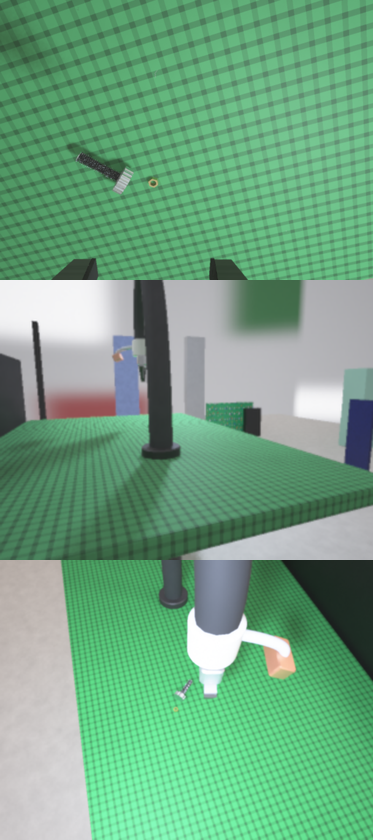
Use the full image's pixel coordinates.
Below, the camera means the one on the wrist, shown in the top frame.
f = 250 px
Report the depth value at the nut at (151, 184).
That's 27.8 centimeters.
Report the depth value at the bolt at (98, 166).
That's 25.3 centimeters.
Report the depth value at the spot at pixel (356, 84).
That's 24.1 centimeters.
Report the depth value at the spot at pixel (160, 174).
That's 27.6 centimeters.
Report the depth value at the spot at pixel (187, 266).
That's 32.8 centimeters.
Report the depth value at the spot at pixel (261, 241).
That's 31.3 centimeters.
